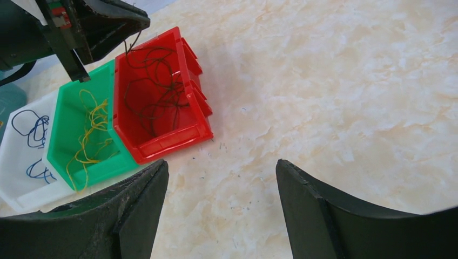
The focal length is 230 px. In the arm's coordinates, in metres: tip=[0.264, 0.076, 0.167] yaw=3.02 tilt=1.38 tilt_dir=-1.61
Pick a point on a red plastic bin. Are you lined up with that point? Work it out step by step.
Red plastic bin: at (177, 130)
Spot straight below the gripper: (273, 206)
Gap right in the picture ≈ -0.112 m
Gap up in the picture ≈ 0.099 m
Picture right, in the arm's axes = (cos(yaw), sin(yaw)) = (cos(3.02), sin(3.02)) = (-0.993, 0.121)
Picture up, in the arm's axes = (-sin(yaw), cos(yaw)) = (-0.121, -0.993)
Move = gap right × picture right + gap up × picture up = -0.112 × (-0.993, 0.121) + 0.099 × (-0.121, -0.993) = (0.099, -0.112) m
Goal = tip + move = (0.264, 0.076) + (0.099, -0.112) = (0.363, -0.036) m
Distance to move = √(0.099² + (-0.112)²) = 0.149 m
Lined up (within 0.02 m)? 0.149 ≥ 0.02, so no
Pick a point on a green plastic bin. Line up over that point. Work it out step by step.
Green plastic bin: at (116, 164)
Spot straight below the gripper: (273, 206)
Gap right in the picture ≈ -0.215 m
Gap up in the picture ≈ 0.067 m
Picture right, in the arm's axes = (cos(yaw), sin(yaw)) = (cos(3.02), sin(3.02)) = (-0.993, 0.121)
Picture up, in the arm's axes = (-sin(yaw), cos(yaw)) = (-0.121, -0.993)
Move = gap right × picture right + gap up × picture up = -0.215 × (-0.993, 0.121) + 0.067 × (-0.121, -0.993) = (0.205, -0.093) m
Goal = tip + move = (0.264, 0.076) + (0.205, -0.093) = (0.469, -0.017) m
Distance to move = √(0.205² + (-0.093)²) = 0.225 m
Lined up before the move (within 0.02 m)? 0.225 ≥ 0.02, so no
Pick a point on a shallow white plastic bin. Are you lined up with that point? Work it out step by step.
Shallow white plastic bin: at (34, 186)
Spot straight below the gripper: (273, 206)
Gap right in the picture ≈ -0.412 m
Gap up in the picture ≈ 0.056 m
Picture right, in the arm's axes = (cos(yaw), sin(yaw)) = (cos(3.02), sin(3.02)) = (-0.993, 0.121)
Picture up, in the arm's axes = (-sin(yaw), cos(yaw)) = (-0.121, -0.993)
Move = gap right × picture right + gap up × picture up = -0.412 × (-0.993, 0.121) + 0.056 × (-0.121, -0.993) = (0.402, -0.105) m
Goal = tip + move = (0.264, 0.076) + (0.402, -0.105) = (0.666, -0.029) m
Distance to move = √(0.402² + (-0.105)²) = 0.415 m
Lined up (within 0.02 m)? 0.415 ≥ 0.02, so no
